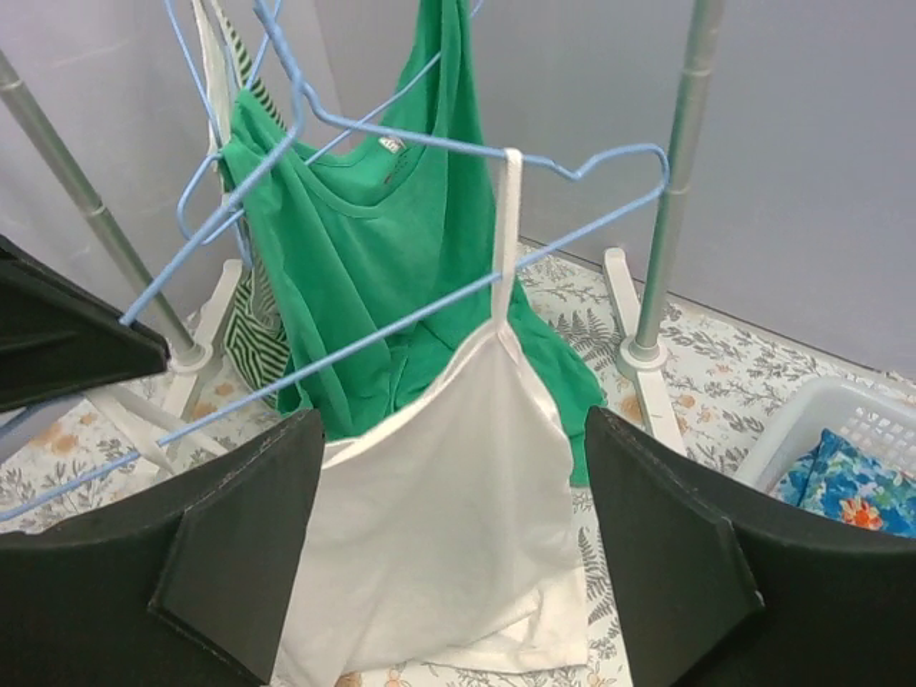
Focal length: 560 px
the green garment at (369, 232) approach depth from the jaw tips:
32 centimeters
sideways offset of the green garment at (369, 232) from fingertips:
left by 8 centimeters
